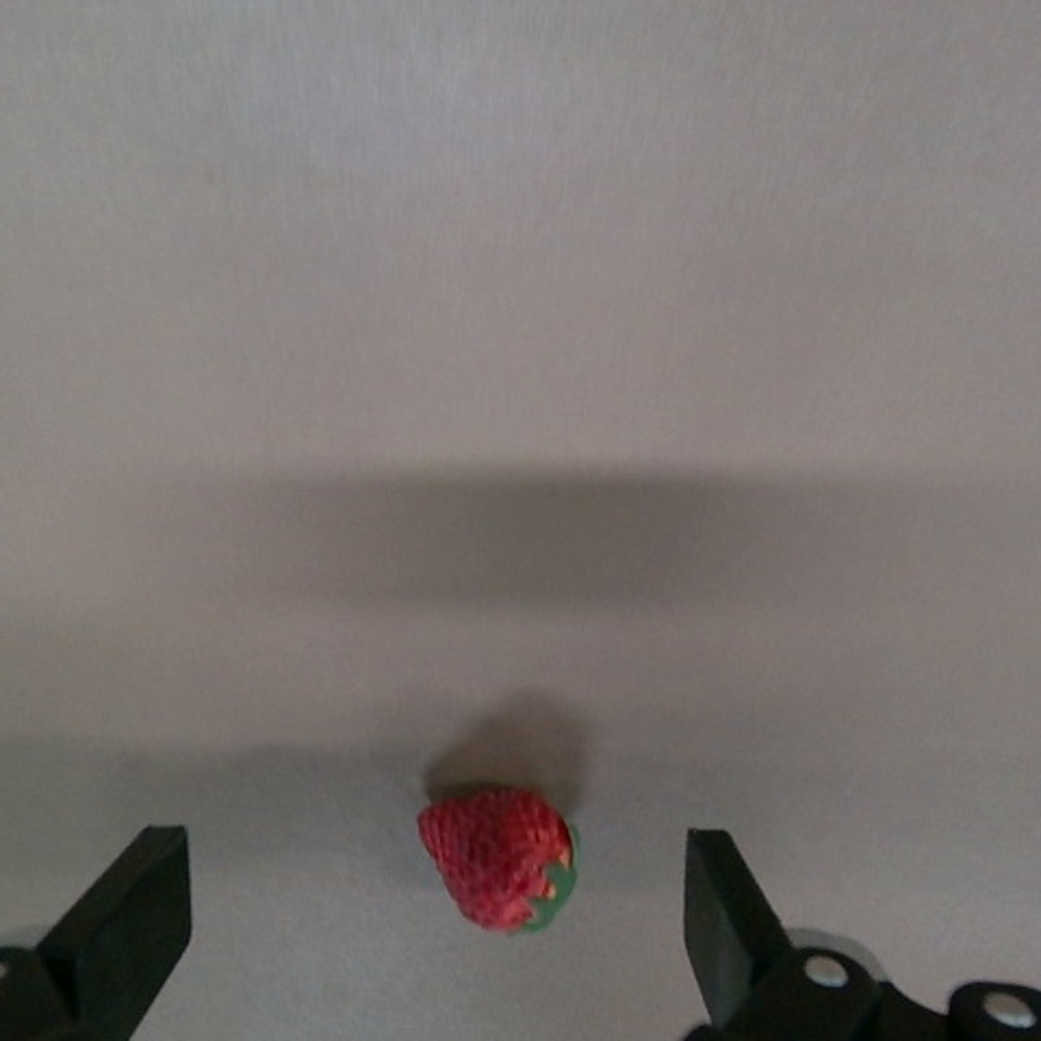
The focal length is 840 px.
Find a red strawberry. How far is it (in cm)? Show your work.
Position in the image: (502, 846)
Edge pixels: (475, 795), (544, 925)
Size in the image = sqrt((544 - 475)^2 + (925 - 795)^2) = 147 px
Actual size ≈ 3.2 cm
Distance = focal length * actual size / size in the image = 840 * 3.2 / 147 = 18.3 cm
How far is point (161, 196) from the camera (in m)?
0.17
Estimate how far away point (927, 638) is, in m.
0.19
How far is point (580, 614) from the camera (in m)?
0.19
